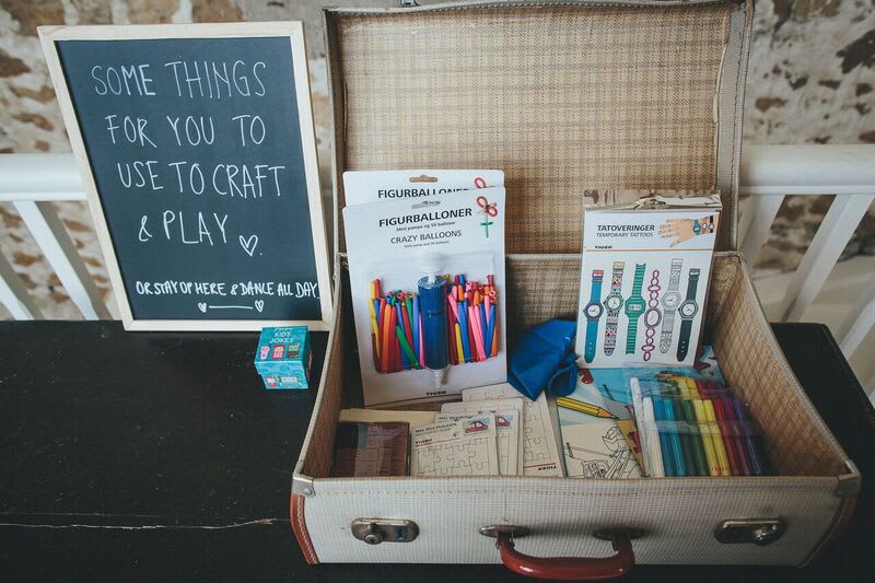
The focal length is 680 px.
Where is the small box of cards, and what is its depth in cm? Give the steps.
Pixel: (283, 357)
Edges: (282, 388), (284, 326)
Apparent size = √((284 − 282)² + (388 − 326)²) = 62 px
Actual size ≈ 7.1 cm
Distance = focal length × actual size ÷ apparent size = 680 × 7.1 ÷ 62 = 77.9 cm
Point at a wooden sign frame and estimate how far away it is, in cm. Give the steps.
Pixel: (92, 187)
Edges: (127, 25), (284, 325)
Apparent size = √((284 − 127)² + (325 − 25)²) = 339 px
Actual size ≈ 37.0 cm
Distance = focal length × actual size ÷ apparent size = 680 × 37.0 ÷ 339 = 74.2 cm
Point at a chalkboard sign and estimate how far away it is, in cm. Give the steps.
Pixel: (199, 171)
Edges: (136, 26), (265, 324)
Apparent size = √((265 − 136)² + (324 − 26)²) = 325 px
Actual size ≈ 36.9 cm
Distance = focal length × actual size ÷ apparent size = 680 × 36.9 ÷ 325 = 77.2 cm
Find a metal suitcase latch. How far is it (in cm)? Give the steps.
Pixel: (750, 531)
Edges: (714, 533), (785, 529)
Apparent size = √((785 − 714)² + (533 − 529)²) = 71 px
Actual size ≈ 6.1 cm
Distance = focal length × actual size ÷ apparent size = 680 × 6.1 ÷ 71 = 58.4 cm
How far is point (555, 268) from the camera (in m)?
0.781
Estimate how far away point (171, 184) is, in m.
0.789
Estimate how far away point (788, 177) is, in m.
0.835
